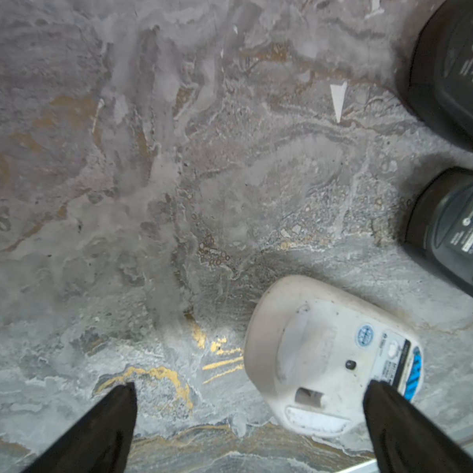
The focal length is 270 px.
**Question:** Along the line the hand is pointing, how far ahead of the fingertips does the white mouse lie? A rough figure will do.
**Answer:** Only counting the approach direction, the white mouse is forward of the fingertip plane by 26mm.

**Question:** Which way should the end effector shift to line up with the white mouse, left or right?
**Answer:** To center on the white mouse, the arm must translate right.

